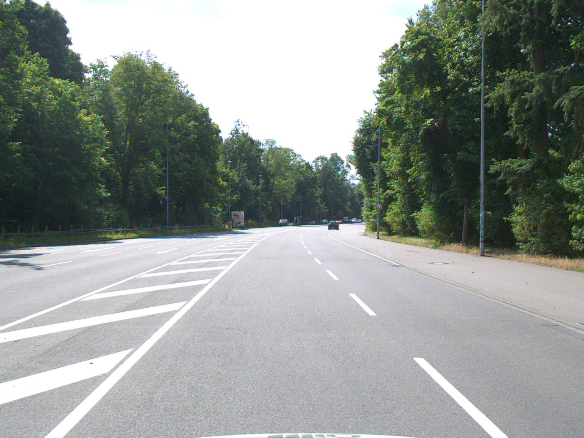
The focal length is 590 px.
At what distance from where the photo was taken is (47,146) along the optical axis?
4214cm

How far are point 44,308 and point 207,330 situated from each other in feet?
10.7

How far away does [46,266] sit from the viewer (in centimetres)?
1741

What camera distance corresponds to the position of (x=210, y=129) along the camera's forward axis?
72863mm

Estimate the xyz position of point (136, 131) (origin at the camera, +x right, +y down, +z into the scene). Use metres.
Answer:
(-16.01, -8.59, 60.50)

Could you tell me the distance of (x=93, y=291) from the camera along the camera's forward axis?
39.0ft

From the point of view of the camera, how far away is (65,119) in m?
43.9

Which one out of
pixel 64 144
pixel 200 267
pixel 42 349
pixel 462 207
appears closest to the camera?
pixel 42 349

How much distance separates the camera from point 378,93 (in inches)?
2116

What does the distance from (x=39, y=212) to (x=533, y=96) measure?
38812mm

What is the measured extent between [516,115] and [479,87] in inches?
155

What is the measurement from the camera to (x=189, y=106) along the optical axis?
2674 inches

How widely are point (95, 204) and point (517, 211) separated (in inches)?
1472

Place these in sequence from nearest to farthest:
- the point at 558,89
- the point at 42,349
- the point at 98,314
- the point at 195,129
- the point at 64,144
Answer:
1. the point at 42,349
2. the point at 98,314
3. the point at 558,89
4. the point at 64,144
5. the point at 195,129

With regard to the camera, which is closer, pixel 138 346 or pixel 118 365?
pixel 118 365

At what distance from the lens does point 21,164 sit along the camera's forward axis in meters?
37.5

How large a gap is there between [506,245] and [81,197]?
31070 millimetres

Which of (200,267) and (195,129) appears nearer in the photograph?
(200,267)

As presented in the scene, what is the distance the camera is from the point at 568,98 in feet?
67.1

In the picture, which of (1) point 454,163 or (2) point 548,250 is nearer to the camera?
(2) point 548,250

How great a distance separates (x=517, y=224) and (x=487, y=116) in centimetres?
675

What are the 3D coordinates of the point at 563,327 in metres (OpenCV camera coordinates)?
(4.16, 1.58, 9.12)

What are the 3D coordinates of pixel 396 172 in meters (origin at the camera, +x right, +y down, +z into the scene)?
(9.96, -4.20, 56.25)
